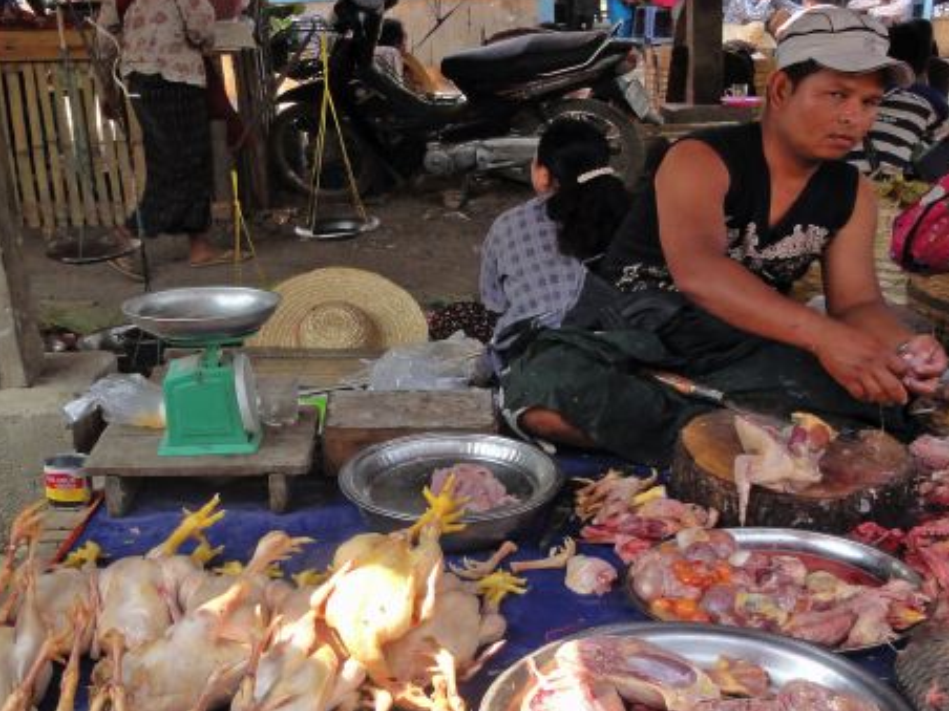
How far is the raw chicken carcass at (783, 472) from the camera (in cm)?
296.5
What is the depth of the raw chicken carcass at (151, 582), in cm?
239.3
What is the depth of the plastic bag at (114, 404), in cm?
346.5
